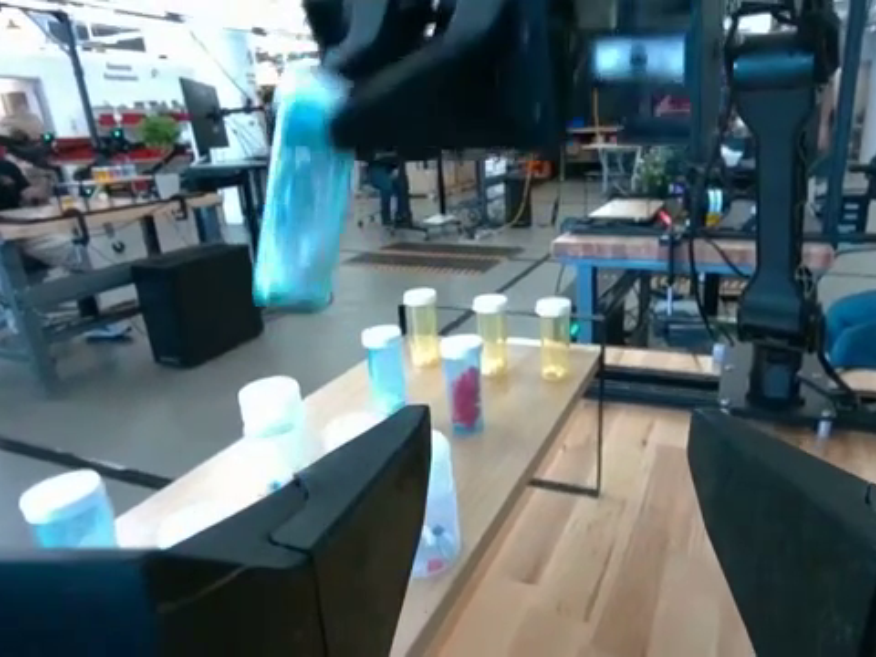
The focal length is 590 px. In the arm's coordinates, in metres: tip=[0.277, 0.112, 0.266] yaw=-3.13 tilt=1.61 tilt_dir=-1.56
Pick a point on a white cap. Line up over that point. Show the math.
White cap: pixel (553, 307)
Where the gripper would land: below the image
Offset right in the image ≈ 0.013 m
Offset up in the image ≈ 0.342 m
Image right, in the arm's axes = (cos(yaw), sin(yaw)) = (cos(-3.13), sin(-3.13)) = (-1.000, -0.012)
Image up, in the arm's axes = (-sin(yaw), cos(yaw)) = (0.012, -1.000)
Move = offset right × image right + offset up × image up = 0.013 × (-1.000, -0.012) + 0.342 × (0.012, -1.000) = (-0.009, -0.342) m
New position = tip + move = (0.277, 0.112) + (-0.009, -0.342) = (0.268, -0.230) m
Length of the move = √((-0.009)² + (-0.342)²) = 0.342 m
Lined up before the move (within 0.02 m)? 0.342 ≥ 0.02, so no
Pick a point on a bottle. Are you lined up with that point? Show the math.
Bottle: pixel (488, 302)
Where the gripper would land: below the image
Offset right in the image ≈ -0.038 m
Offset up in the image ≈ 0.361 m
Image right, in the arm's axes = (cos(yaw), sin(yaw)) = (cos(-3.13), sin(-3.13)) = (-1.000, -0.012)
Image up, in the arm's axes = (-sin(yaw), cos(yaw)) = (0.012, -1.000)
Move = offset right × image right + offset up × image up = -0.038 × (-1.000, -0.012) + 0.361 × (0.012, -1.000) = (0.042, -0.361) m
New position = tip + move = (0.277, 0.112) + (0.042, -0.361) = (0.319, -0.249) m
Length of the move = √(0.042² + (-0.361)²) = 0.363 m
Lined up (within 0.02 m)? 0.363 ≥ 0.02, so no
